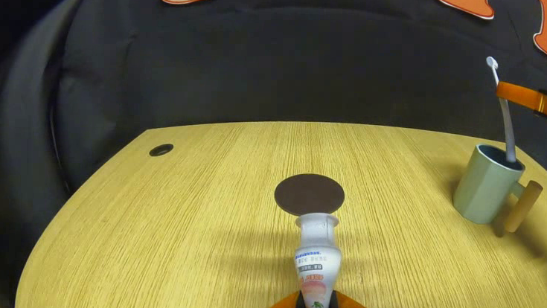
1. Which is the more faraway one, the wooden desktop at pixel column 154, row 260 or the spot at pixel column 240, row 57?
[A] the spot at pixel column 240, row 57
[B] the wooden desktop at pixel column 154, row 260
[A] the spot at pixel column 240, row 57
2. which of the spot at pixel column 248, row 205 and the spot at pixel column 395, row 111 does the camera see from farther away
[A] the spot at pixel column 248, row 205
[B] the spot at pixel column 395, row 111
[B] the spot at pixel column 395, row 111
3. Straight-line distance, the spot at pixel column 152, row 239 to the spot at pixel column 402, row 121?
[A] 25.1 inches
[B] 53.8 inches
[C] 115.3 inches
[A] 25.1 inches
4. The spot at pixel column 152, row 239: more than 23 inches from the lens or not?
[A] No
[B] Yes
[A] No
5. Between the spot at pixel column 308, row 300 and the spot at pixel column 402, row 121, which is at greater depth?
[A] the spot at pixel column 402, row 121
[B] the spot at pixel column 308, row 300
[A] the spot at pixel column 402, row 121
6. Quick one: depth of the spot at pixel column 248, row 213?
[A] 21.8 inches
[B] 6.2 inches
[C] 11.7 inches
[C] 11.7 inches
